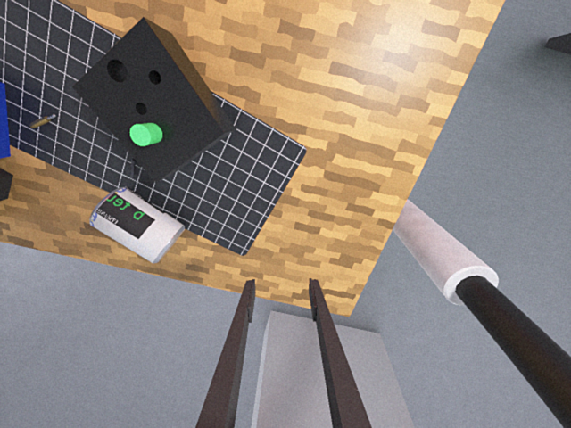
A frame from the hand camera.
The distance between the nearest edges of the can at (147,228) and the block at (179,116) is 0.06 metres.
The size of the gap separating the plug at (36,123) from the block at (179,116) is 0.09 metres.
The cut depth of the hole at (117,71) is 0.01 metres.
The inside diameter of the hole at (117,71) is 0.02 metres.
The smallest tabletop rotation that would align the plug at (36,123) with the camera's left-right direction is 20 degrees.
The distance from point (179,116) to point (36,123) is 0.25 metres.
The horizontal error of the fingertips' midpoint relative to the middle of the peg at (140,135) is 0.18 metres.
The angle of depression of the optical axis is 66 degrees.
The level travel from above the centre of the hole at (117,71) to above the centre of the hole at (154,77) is 0.04 metres.
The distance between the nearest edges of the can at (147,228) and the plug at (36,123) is 0.13 metres.
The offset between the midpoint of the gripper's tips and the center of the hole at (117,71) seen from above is 0.24 metres.
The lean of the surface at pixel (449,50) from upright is 90 degrees.
